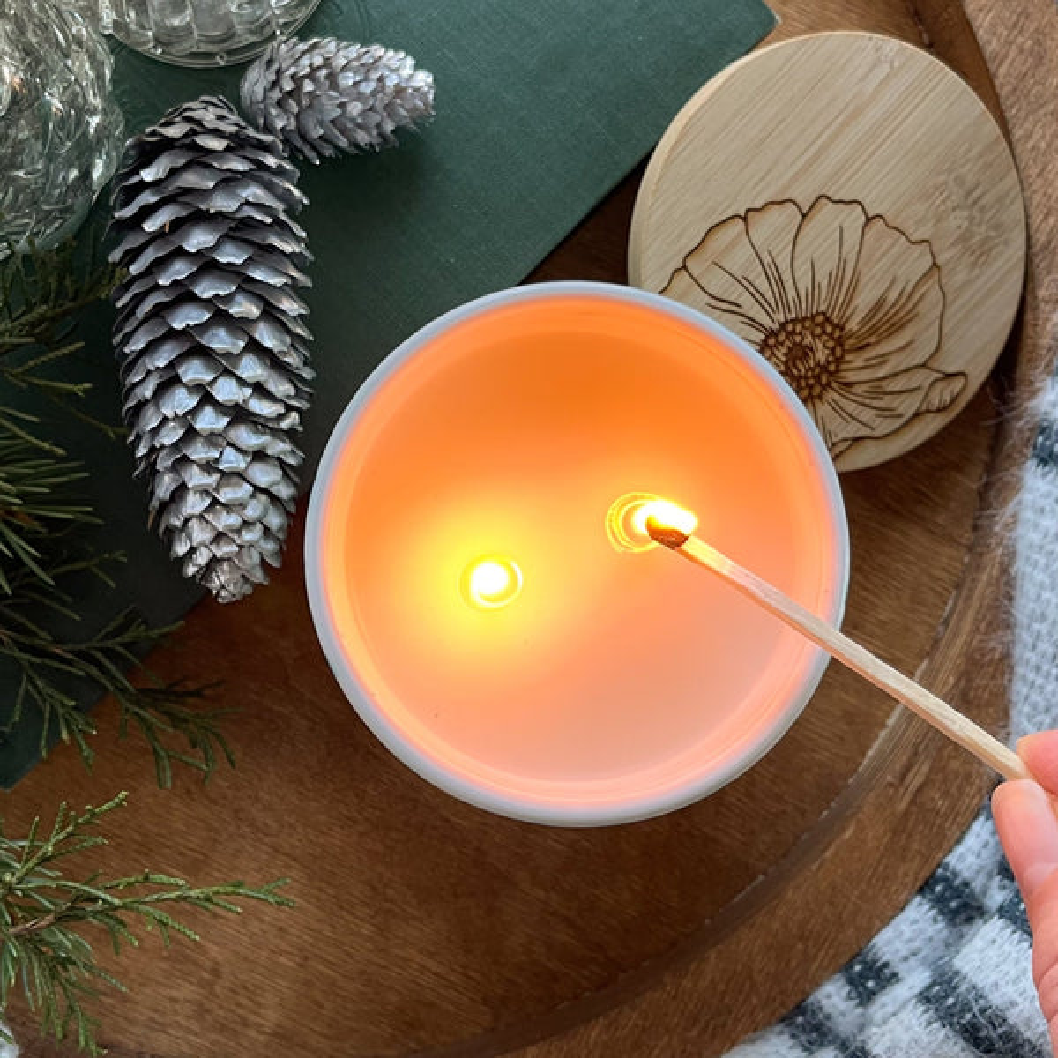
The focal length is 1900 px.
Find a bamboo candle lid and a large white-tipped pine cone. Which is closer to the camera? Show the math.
Bamboo candle lid: at (843, 231), depth ~ 38.6 cm
Large white-tipped pine cone: at (212, 337), depth ~ 34.0 cm
Depths: 34.0 < 38.6
Answer: large white-tipped pine cone
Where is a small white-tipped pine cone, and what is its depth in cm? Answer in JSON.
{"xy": [335, 96], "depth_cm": 35.6}
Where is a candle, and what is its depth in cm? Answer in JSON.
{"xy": [543, 570], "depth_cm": 33.6}
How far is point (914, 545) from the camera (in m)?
0.40
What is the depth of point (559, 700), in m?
0.33
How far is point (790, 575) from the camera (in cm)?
32.5
